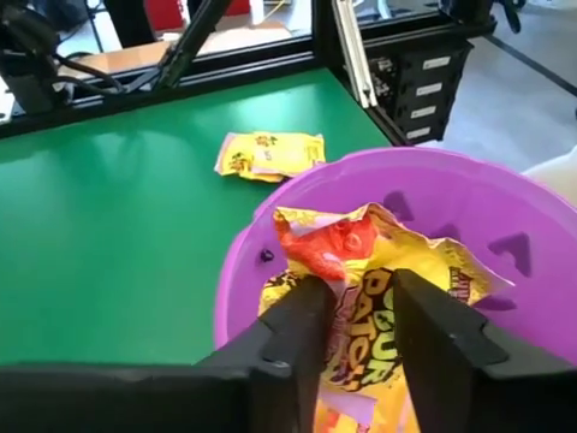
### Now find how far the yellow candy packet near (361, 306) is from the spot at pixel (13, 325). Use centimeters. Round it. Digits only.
31

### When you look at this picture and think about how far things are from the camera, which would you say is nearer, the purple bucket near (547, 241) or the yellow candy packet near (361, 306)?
yellow candy packet

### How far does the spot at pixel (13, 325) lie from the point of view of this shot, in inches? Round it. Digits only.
12

